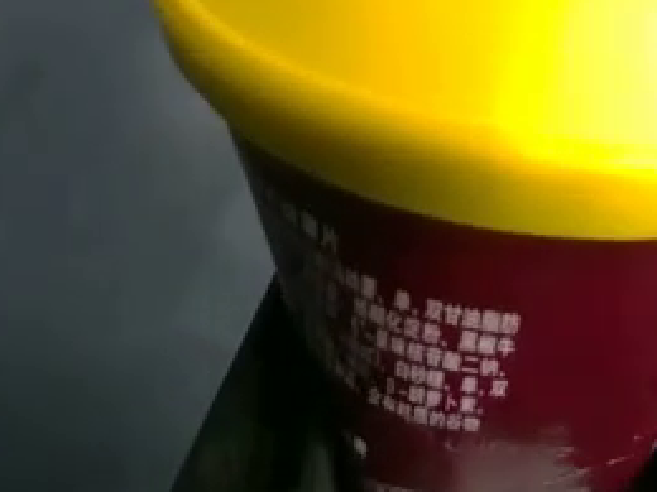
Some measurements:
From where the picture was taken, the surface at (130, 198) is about 315 mm away.
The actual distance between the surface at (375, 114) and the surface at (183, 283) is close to 249 mm.
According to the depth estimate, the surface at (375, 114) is 49 mm from the camera.
